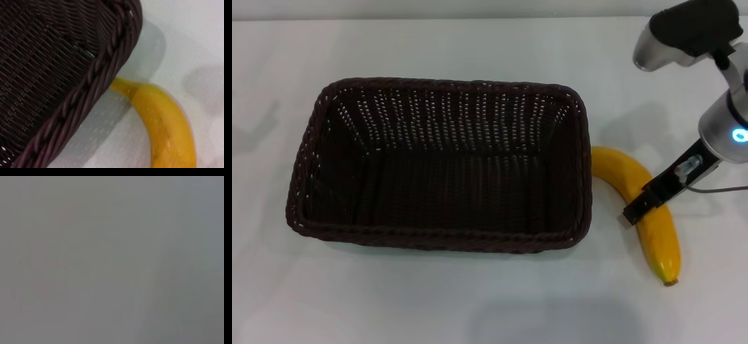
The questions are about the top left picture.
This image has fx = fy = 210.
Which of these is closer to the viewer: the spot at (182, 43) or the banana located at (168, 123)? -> the banana located at (168, 123)
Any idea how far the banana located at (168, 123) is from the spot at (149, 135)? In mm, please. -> ~21 mm
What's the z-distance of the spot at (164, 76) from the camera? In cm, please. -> ~21.4 cm
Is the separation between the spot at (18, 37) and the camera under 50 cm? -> yep
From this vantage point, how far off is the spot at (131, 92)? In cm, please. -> ~20.3 cm
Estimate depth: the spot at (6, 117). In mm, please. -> ~216 mm
